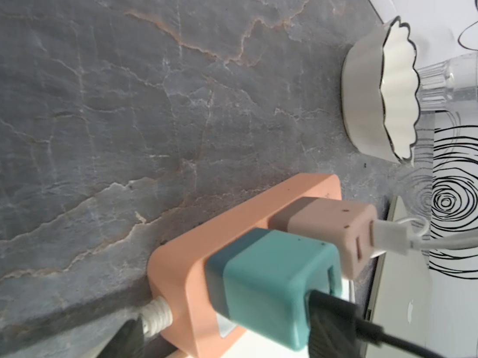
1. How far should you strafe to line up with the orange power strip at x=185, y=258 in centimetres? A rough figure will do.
2 cm left.
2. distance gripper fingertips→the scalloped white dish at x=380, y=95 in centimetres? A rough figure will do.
24 cm.
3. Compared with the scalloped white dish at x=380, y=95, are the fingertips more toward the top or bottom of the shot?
Bottom.
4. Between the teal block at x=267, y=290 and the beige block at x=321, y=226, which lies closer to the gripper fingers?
The teal block.
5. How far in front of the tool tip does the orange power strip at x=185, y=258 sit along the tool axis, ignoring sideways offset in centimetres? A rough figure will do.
4 cm.
